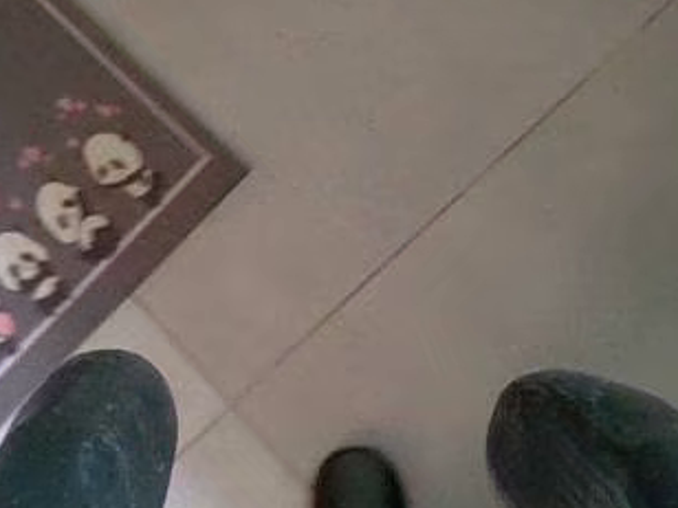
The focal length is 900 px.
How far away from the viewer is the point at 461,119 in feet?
2.160

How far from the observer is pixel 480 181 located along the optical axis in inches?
25.73

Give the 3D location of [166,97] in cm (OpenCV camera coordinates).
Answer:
(-12.5, -11.2, 65.1)

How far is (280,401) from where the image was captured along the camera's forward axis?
631mm

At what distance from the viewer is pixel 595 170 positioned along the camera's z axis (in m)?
0.658

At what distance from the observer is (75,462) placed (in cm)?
7.0

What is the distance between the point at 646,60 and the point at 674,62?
0.021m

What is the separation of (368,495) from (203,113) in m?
0.295

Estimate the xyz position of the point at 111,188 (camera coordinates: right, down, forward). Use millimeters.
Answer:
(-164, -47, 642)

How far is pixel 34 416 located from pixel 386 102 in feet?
1.950

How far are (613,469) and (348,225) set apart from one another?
57.2 cm

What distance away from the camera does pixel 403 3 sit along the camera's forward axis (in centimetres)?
66.7

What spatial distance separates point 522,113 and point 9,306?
0.393 m

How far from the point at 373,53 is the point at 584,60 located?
0.151 metres

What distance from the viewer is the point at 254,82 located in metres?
0.655

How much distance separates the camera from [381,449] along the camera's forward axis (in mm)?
629

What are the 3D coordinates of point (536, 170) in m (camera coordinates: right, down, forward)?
(0.139, -0.058, 0.656)

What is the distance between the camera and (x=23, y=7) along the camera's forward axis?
0.656 meters
